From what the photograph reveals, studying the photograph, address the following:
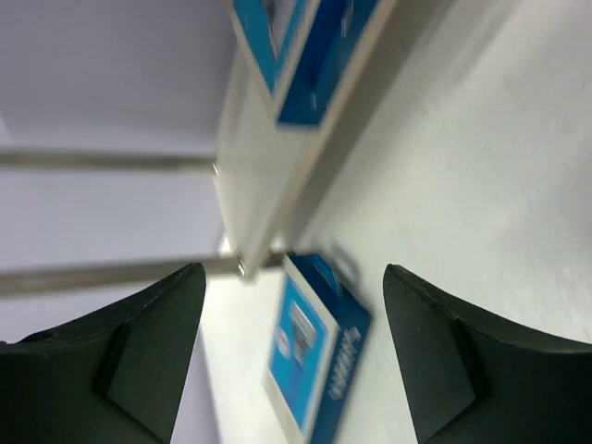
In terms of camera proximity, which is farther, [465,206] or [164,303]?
[465,206]

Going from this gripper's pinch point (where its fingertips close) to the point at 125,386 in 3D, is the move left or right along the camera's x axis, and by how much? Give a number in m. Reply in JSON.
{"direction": "left", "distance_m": 0.034}

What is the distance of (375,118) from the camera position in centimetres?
29.2

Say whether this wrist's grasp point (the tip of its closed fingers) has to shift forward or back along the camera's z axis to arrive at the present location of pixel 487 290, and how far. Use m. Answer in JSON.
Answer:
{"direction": "forward", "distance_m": 0.058}

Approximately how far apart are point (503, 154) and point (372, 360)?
19.3 centimetres

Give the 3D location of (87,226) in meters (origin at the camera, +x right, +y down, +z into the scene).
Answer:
(-0.334, 0.009, 0.584)

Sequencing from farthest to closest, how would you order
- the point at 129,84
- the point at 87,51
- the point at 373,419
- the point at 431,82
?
1. the point at 129,84
2. the point at 87,51
3. the point at 373,419
4. the point at 431,82

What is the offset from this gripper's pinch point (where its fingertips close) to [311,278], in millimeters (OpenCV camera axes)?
(19, 35, 188)

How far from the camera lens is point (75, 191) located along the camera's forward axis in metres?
0.518

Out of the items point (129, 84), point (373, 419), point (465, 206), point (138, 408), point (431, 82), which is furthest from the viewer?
point (129, 84)

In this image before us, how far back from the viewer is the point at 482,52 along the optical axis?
205mm

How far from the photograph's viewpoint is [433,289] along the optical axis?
0.110 m

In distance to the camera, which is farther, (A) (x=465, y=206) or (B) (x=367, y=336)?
(B) (x=367, y=336)

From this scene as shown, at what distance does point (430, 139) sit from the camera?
0.792 ft

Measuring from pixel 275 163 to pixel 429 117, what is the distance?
13.4 cm

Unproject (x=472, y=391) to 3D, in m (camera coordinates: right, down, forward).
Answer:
(0.034, 0.033, 0.069)

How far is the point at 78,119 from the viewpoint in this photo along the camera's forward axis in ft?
1.436

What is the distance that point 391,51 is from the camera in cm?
27.2

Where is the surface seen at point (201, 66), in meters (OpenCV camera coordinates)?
(-0.110, -0.183, 0.428)

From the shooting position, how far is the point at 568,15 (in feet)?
0.544

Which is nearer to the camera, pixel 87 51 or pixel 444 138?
pixel 444 138

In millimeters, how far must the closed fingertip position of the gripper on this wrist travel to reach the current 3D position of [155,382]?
67

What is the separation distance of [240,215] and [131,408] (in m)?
0.331

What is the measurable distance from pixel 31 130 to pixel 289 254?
34.4cm

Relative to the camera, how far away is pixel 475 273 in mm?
213

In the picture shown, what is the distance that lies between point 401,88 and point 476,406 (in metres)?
0.240

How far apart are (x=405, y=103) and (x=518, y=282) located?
142mm
